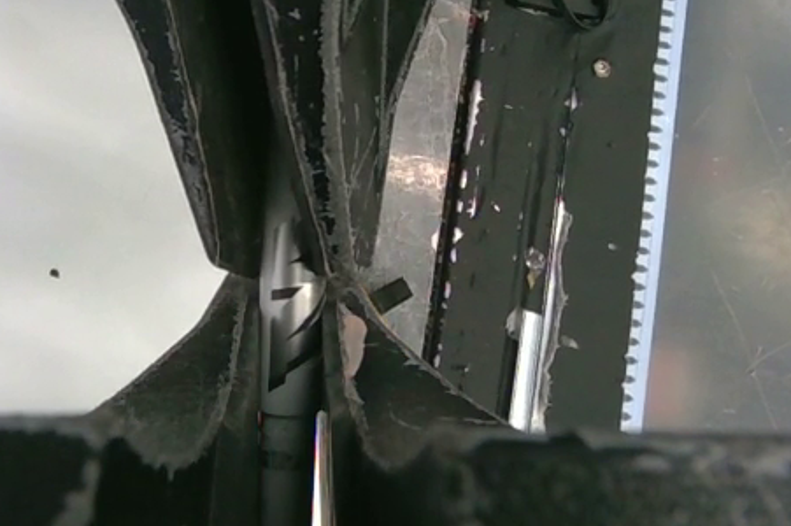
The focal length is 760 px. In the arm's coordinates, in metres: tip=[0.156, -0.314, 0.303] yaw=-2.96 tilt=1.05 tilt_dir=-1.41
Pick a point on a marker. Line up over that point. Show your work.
Marker: pixel (286, 286)
Going straight down, the gripper lands at: (291, 276)
Offset right in the image ≈ -0.003 m
Offset up in the image ≈ -0.004 m
Image right, in the arm's axes = (cos(yaw), sin(yaw)) = (cos(-2.96), sin(-2.96)) = (-0.984, -0.181)
Image up, in the arm's axes = (-sin(yaw), cos(yaw)) = (0.181, -0.984)
Move = offset right × image right + offset up × image up = -0.003 × (-0.984, -0.181) + (-0.004) × (0.181, -0.984) = (0.002, 0.004) m
Goal = tip + move = (0.156, -0.314) + (0.002, 0.004) = (0.158, -0.310) m
Length of the move = √(0.002² + 0.004²) = 0.004 m
Lined up to begin with (within 0.02 m)? 0.004 < 0.02, so yes
